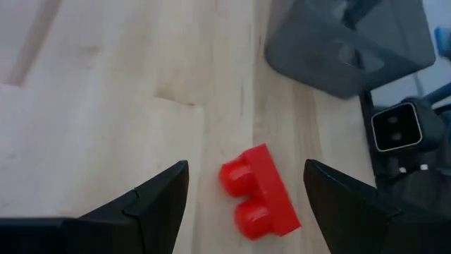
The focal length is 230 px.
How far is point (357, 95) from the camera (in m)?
0.268
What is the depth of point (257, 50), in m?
0.242
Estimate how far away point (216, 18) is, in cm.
23.9
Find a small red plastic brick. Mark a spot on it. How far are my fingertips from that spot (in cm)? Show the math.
Where the fingertips would meet: at (248, 169), depth: about 11.0 cm
Small red plastic brick: at (249, 177), depth: about 16.0 cm
Ahead = object depth - fingertip depth = 16.0 - 11.0 = 5.0 cm
Right of the fingertips: about 0.5 cm
Down from the fingertips: about 1.5 cm
Distance = sqrt(ahead^2 + right^2 + down^2) = sqrt(5.0^2 + 0.5^2 + 1.5^2) = 5.2 cm
